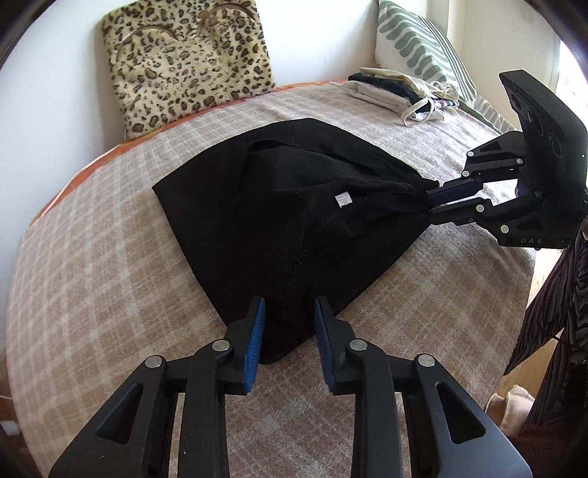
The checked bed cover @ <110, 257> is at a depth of 17.4cm.
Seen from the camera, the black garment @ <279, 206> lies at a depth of 14.9cm.
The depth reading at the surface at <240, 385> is 6.2cm.
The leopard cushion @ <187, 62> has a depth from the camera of 33.4cm.
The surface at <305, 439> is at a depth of 9.2cm.
